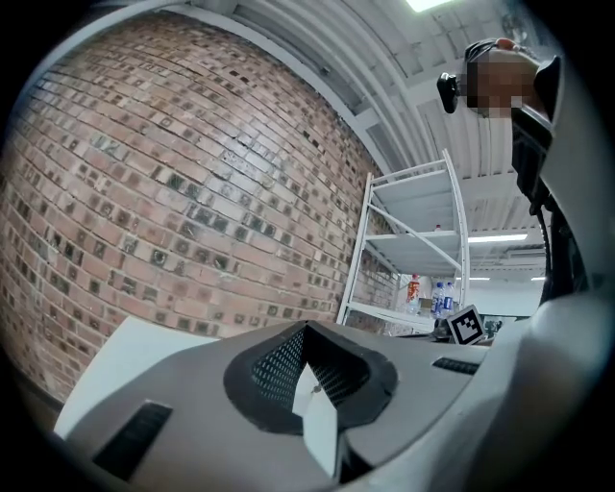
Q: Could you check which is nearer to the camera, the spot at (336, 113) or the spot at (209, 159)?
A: spot at (209, 159)
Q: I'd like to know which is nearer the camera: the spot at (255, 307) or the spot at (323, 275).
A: spot at (255, 307)
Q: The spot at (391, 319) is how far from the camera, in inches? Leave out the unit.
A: 23.2
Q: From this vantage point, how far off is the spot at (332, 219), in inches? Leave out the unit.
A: 32.5
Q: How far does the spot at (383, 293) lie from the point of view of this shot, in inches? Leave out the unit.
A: 50.4
